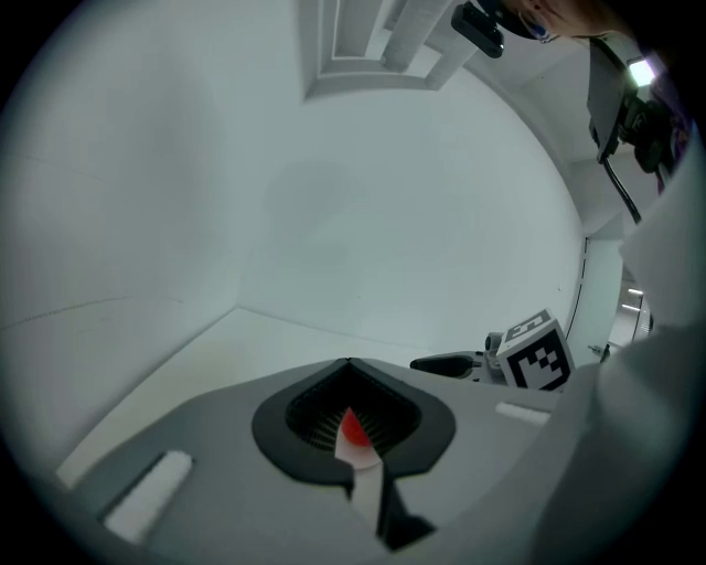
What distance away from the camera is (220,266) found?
0.357 m

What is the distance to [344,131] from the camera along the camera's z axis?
0.473 meters

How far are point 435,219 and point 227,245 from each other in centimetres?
69.0

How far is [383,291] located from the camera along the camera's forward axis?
23.14 inches

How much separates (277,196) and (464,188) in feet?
2.436

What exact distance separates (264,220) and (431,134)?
746mm

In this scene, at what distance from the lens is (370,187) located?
0.521 metres

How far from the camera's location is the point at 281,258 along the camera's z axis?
50.9 centimetres

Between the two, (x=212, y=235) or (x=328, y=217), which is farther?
(x=328, y=217)

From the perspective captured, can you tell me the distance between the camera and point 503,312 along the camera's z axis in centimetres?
73.8

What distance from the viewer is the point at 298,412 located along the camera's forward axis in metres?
0.060

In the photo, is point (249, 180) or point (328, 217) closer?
point (249, 180)

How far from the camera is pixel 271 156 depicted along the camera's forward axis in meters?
0.435

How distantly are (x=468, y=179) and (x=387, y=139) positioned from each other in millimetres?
393

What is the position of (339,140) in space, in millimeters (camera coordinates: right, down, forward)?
(-49, -488, 476)

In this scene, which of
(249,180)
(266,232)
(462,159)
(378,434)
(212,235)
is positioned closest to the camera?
(378,434)

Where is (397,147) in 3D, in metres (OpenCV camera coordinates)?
(0.165, -0.501, 0.513)

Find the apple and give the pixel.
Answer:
[352, 427]
